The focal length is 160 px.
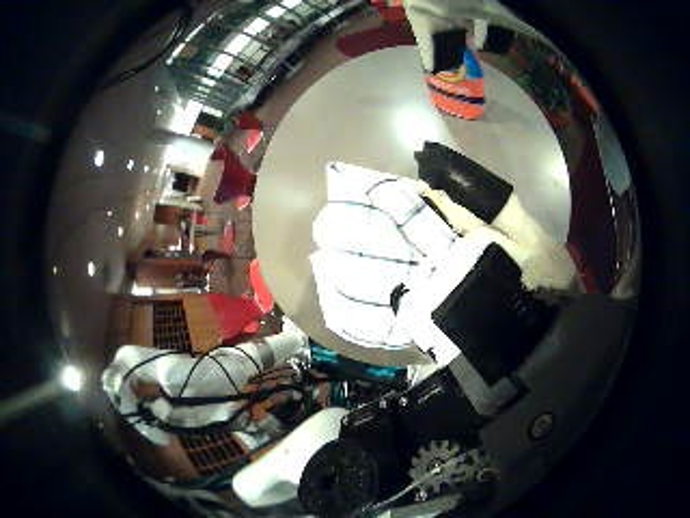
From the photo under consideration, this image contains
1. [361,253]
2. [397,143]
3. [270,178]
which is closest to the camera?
[361,253]

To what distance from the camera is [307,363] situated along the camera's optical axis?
1.704 feet

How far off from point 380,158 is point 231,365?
56.4cm

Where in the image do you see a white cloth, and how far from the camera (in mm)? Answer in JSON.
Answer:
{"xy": [371, 260], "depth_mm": 183}

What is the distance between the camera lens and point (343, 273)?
20.3 centimetres

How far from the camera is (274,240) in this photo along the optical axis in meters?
0.51

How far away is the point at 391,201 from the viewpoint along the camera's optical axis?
0.606ft

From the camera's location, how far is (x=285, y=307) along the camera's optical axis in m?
0.46

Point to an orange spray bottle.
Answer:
(458, 85)

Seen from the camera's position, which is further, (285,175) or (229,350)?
(285,175)

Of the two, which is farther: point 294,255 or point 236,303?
point 236,303

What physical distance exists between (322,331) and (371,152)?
42.9cm

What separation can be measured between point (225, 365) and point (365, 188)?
44.1 centimetres

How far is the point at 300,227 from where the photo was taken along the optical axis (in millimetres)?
437

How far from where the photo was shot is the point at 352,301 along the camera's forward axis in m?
0.20

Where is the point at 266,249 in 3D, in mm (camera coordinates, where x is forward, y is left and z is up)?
(546, 270, 21)

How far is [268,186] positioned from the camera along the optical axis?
57.2 cm

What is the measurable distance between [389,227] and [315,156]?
37.3cm

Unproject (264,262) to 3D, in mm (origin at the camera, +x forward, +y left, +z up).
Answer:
(550, 280, -25)

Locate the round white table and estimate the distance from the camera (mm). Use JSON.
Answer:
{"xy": [356, 119], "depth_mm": 343}
